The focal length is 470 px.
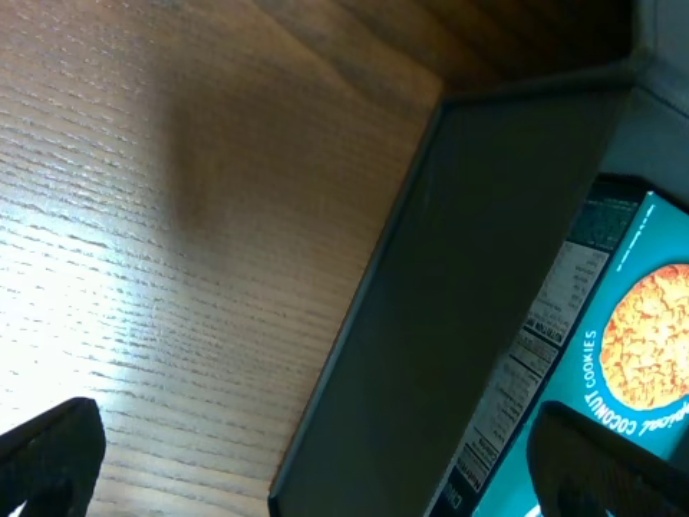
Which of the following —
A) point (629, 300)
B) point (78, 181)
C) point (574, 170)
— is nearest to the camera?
point (574, 170)

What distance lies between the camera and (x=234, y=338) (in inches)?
7.03

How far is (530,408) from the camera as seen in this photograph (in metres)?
0.17

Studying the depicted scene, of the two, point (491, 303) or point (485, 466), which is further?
point (485, 466)

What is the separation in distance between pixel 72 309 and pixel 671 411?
0.23 m

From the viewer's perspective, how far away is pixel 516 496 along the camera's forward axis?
0.18 m

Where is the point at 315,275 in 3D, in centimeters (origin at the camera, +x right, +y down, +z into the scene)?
(-1.2, 0.6, 18.2)

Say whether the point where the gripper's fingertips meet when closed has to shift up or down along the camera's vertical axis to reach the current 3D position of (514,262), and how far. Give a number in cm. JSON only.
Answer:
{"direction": "up", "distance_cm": 3.3}

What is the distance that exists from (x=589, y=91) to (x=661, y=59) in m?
0.01

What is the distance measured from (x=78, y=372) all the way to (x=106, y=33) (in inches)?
4.60

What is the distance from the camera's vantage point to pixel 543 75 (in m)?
0.19

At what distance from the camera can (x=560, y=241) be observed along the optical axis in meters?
0.11

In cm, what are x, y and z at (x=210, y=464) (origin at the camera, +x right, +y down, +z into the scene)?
(-5.6, 8.6, 19.0)

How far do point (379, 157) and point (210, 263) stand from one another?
0.07 metres

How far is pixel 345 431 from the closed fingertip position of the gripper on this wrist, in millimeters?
80

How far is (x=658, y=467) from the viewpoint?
0.07 meters

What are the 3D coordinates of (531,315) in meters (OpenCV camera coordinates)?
(0.073, 0.022, 0.187)

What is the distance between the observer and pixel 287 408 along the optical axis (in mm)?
194

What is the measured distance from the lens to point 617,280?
168 millimetres

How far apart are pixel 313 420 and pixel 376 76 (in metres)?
0.14

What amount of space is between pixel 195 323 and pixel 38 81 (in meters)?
0.10

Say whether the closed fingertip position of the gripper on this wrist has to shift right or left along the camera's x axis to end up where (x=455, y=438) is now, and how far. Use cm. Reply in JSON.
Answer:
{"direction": "right", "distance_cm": 3.6}

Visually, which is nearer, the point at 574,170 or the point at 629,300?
the point at 574,170

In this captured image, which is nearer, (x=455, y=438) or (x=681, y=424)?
(x=455, y=438)

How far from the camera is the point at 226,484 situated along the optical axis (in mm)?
195

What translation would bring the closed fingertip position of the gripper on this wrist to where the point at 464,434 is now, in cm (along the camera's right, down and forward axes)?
(3.7, 1.0, 2.4)

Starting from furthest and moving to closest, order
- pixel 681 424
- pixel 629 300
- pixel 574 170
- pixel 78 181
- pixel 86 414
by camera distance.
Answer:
pixel 681 424 → pixel 629 300 → pixel 78 181 → pixel 574 170 → pixel 86 414
